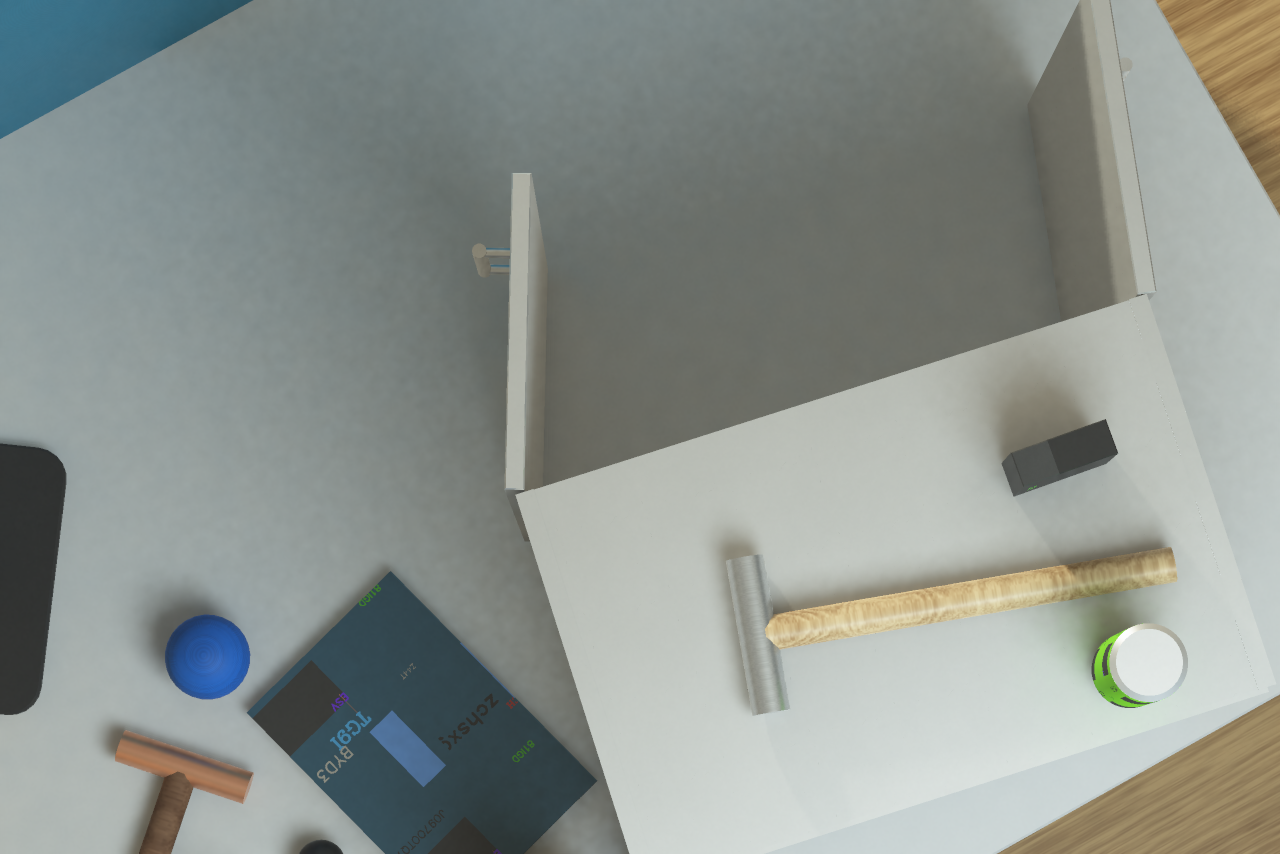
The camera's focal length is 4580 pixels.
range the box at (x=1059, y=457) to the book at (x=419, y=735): 0.78m
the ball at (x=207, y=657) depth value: 3.67m
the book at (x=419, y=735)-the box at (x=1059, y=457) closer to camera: The box
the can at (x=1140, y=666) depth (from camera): 3.08m
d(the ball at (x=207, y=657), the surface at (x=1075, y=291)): 0.75m
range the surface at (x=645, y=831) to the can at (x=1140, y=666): 0.38m
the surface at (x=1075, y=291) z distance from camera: 3.62m
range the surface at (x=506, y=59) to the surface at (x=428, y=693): 0.53m
